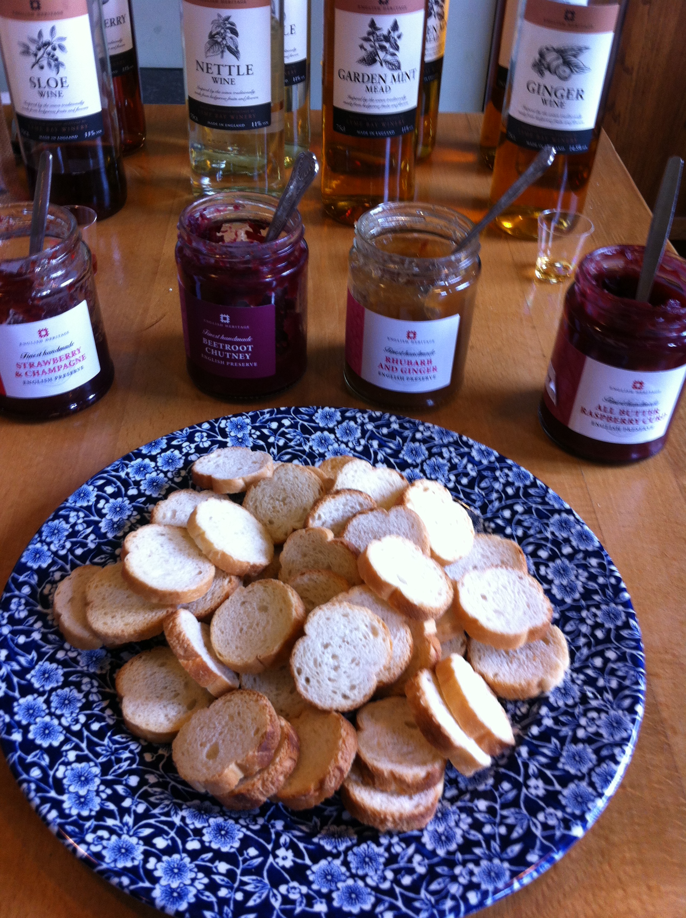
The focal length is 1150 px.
Tell me the width of the glass jar of jam at (242,296) in the real world. Answer in meters.
Answer: 0.065
To pick up the toasted bread slice at (340,656), how wide is it across (meters)?
Answer: 0.046
Would you mind estimating how wide the amber preserve in jar at (410,305) is (meters)?
Answer: 0.064
